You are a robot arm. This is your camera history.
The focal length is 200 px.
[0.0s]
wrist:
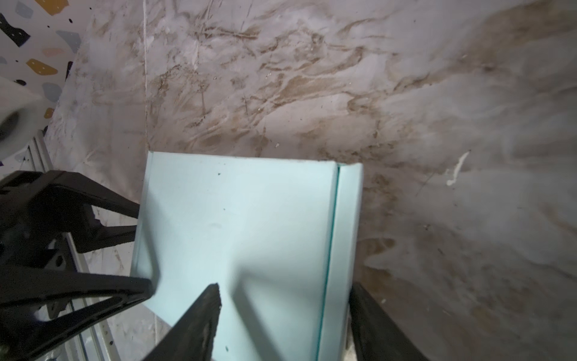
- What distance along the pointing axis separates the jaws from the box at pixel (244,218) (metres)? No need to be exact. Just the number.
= 0.02
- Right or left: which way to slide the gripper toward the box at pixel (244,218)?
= left
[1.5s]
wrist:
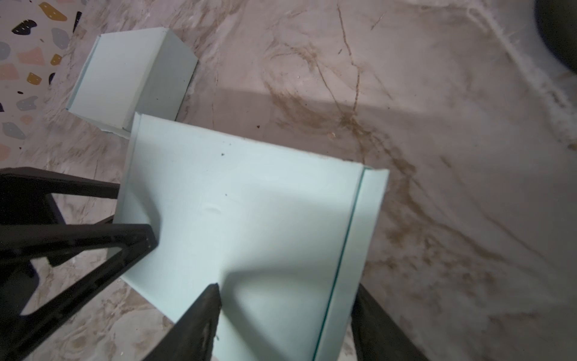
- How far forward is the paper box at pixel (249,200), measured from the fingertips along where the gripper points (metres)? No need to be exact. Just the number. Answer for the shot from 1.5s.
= 0.02
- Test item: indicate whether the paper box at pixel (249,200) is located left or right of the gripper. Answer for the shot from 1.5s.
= left
